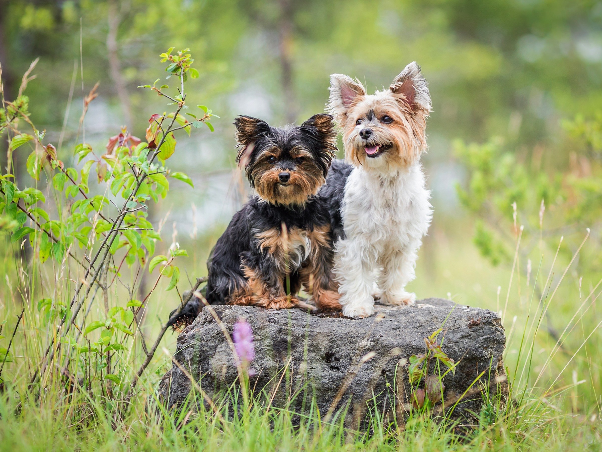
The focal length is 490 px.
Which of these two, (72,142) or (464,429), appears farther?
(72,142)

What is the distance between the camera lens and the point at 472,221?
1141 cm

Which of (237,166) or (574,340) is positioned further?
(574,340)

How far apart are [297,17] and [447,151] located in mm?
5826

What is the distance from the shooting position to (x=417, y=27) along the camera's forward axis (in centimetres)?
1299

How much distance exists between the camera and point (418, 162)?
400 centimetres

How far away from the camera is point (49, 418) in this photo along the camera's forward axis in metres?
2.80

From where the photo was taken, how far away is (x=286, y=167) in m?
3.58

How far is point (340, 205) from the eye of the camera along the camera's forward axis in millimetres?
3974

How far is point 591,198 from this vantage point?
251 inches

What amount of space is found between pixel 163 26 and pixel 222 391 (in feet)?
23.7

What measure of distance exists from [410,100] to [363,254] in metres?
1.31

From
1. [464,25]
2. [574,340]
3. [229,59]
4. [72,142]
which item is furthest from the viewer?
[464,25]

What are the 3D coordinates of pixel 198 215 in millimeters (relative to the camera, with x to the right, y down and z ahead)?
(-1699, -173, 8080)

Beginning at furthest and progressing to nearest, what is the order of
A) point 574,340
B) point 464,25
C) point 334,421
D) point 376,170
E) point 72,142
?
point 464,25
point 72,142
point 574,340
point 376,170
point 334,421

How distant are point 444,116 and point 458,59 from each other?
8.74 feet

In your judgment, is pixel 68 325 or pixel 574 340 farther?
pixel 574 340

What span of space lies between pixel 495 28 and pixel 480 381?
15.1 meters

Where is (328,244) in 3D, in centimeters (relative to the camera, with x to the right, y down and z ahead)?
(22, 14, 386)

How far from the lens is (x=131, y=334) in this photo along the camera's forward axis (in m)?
3.13

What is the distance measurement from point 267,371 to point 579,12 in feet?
56.0

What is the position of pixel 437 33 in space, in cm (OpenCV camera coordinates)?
(368, -521, 1303)

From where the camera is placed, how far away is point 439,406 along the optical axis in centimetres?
324
